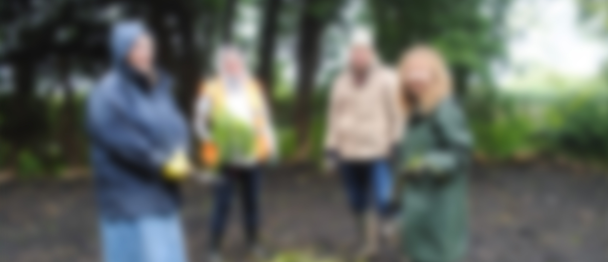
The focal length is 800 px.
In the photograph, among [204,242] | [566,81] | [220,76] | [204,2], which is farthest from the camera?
[566,81]

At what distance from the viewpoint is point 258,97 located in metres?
5.52

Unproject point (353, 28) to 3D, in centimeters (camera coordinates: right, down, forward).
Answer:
(74, -153, 1201)

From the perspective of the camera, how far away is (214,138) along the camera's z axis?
5.35 metres

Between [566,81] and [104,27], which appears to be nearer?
[104,27]

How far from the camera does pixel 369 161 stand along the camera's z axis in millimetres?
5668

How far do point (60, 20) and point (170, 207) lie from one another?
337 inches

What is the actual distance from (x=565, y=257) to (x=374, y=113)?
2.20 meters

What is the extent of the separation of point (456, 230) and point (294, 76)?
30.5ft

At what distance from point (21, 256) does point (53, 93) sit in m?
6.20

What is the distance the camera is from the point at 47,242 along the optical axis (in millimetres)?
7613

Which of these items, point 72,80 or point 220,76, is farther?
point 72,80

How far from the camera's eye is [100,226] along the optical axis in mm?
8516

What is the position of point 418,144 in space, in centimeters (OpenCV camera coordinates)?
(57, 7, 401)

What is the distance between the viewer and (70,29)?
1184 centimetres

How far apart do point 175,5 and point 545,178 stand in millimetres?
5753

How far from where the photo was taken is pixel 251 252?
20.5 ft

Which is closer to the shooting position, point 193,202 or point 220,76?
point 220,76

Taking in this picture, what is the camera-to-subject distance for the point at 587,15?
11602mm

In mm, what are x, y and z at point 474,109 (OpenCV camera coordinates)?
(2689, -345, 12594)

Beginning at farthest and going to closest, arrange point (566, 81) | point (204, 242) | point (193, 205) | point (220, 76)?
point (566, 81)
point (193, 205)
point (204, 242)
point (220, 76)

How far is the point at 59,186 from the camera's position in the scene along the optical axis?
11227 millimetres

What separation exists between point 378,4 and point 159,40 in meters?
3.20
